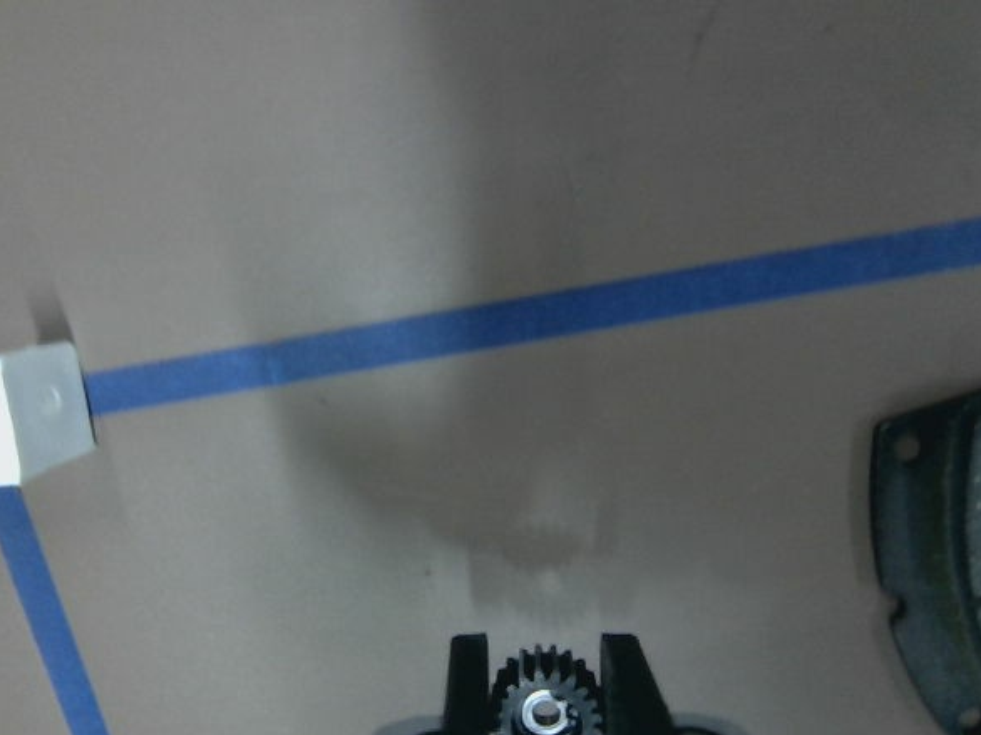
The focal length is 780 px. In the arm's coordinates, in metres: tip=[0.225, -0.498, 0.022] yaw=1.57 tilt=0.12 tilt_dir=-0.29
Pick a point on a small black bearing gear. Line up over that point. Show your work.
Small black bearing gear: pixel (548, 712)
Going straight down, the gripper lands at: (543, 683)
Offset right in the picture ≈ 0.001 m
Offset up in the picture ≈ -0.002 m
Picture right, in the arm's axes = (cos(yaw), sin(yaw)) = (cos(1.57), sin(1.57)) = (0.001, 1.000)
Picture up, in the arm's axes = (-sin(yaw), cos(yaw)) = (-1.000, 0.001)
Move = offset right * picture right + offset up * picture up = 0.001 * (0.001, 1.000) + (-0.002) * (-1.000, 0.001) = (0.002, 0.001) m
New position = tip + move = (0.225, -0.498) + (0.002, 0.001) = (0.227, -0.497) m
Length of the move = sqrt(0.002^2 + 0.001^2) = 0.002 m
Lined up already (within 0.02 m)? 0.002 < 0.02, so yes
